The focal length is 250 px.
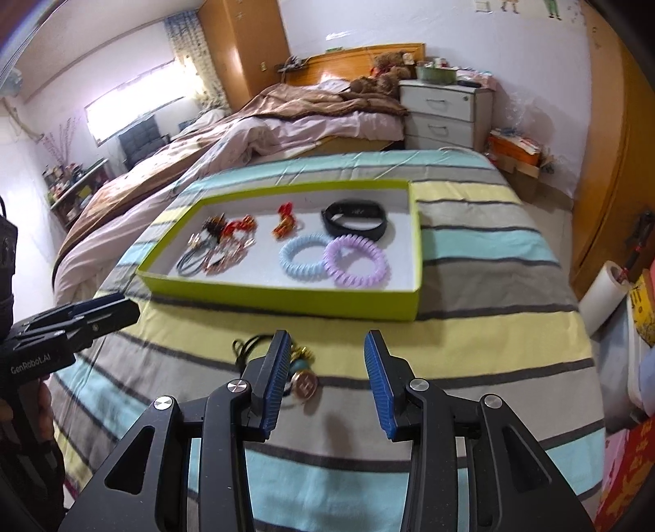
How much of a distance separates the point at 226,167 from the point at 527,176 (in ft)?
4.583

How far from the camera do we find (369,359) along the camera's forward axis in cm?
10.5

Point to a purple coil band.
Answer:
[355, 262]

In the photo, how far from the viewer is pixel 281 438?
125 millimetres

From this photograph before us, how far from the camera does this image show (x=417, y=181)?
0.295m

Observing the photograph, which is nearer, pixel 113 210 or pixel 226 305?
pixel 226 305

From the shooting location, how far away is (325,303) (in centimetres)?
16.8

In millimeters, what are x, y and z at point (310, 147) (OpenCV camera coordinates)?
(-56, -488, 879)

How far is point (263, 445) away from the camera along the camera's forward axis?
122 mm

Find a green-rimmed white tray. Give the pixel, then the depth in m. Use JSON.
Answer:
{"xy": [283, 302], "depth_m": 0.178}

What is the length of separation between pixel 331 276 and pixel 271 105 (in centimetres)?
195.9

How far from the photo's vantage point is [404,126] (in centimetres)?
110.7

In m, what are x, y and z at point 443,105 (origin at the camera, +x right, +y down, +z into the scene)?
(0.541, -0.775, 0.870)

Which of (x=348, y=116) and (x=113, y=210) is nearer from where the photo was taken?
(x=113, y=210)

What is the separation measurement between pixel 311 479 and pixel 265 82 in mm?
2641

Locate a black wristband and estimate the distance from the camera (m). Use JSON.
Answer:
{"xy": [355, 218], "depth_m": 0.256}

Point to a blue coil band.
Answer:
(305, 257)

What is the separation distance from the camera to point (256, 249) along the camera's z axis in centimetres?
25.1

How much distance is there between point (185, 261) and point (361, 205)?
208 mm

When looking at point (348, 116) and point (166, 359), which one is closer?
point (166, 359)

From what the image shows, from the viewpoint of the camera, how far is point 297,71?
1.757 metres
